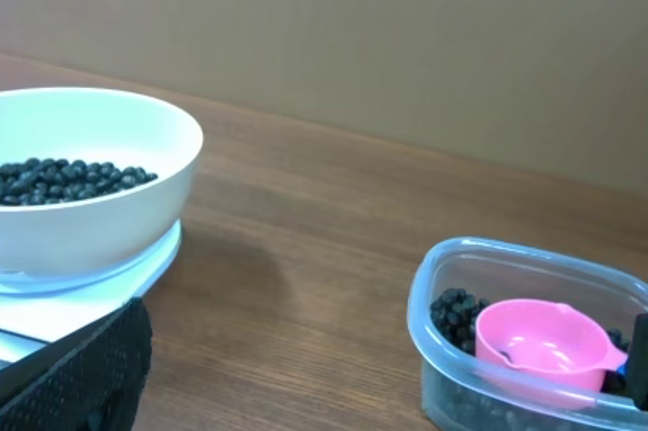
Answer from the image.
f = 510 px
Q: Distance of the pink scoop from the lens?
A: Around 0.310 m.
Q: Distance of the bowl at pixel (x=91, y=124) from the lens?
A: Around 0.380 m.
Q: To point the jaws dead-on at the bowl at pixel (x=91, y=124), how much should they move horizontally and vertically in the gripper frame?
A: Shift 0.232 m left and 0.070 m down.
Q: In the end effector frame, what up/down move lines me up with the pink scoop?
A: Around 0.163 m down, I think.
